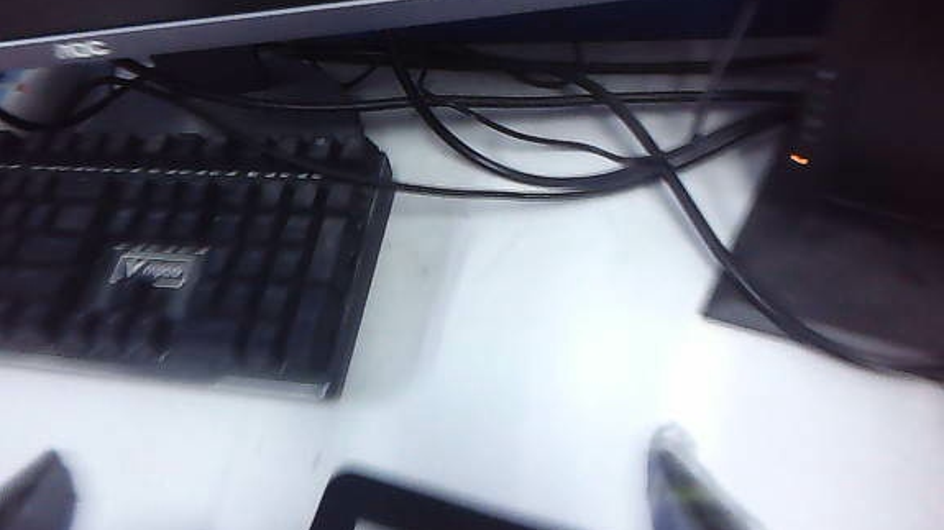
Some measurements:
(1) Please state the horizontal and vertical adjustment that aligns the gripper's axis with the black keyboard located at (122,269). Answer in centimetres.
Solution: 15.6 cm to the left and 16.8 cm down
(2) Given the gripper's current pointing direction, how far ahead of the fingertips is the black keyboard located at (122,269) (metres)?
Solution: 0.241 m
